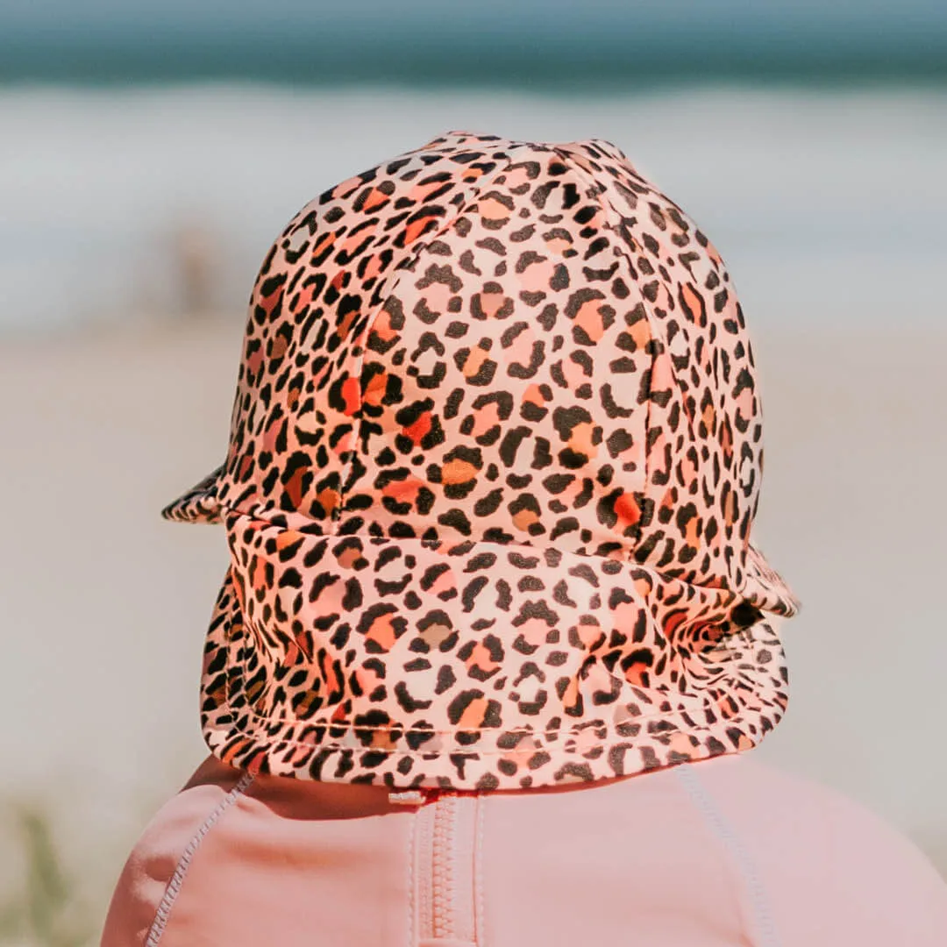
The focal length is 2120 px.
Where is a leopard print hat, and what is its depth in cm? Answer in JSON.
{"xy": [489, 486], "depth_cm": 64.9}
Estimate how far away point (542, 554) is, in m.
0.647
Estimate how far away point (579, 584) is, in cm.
64.2
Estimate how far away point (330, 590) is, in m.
0.650
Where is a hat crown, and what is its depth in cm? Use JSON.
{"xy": [501, 362], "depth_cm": 64.8}
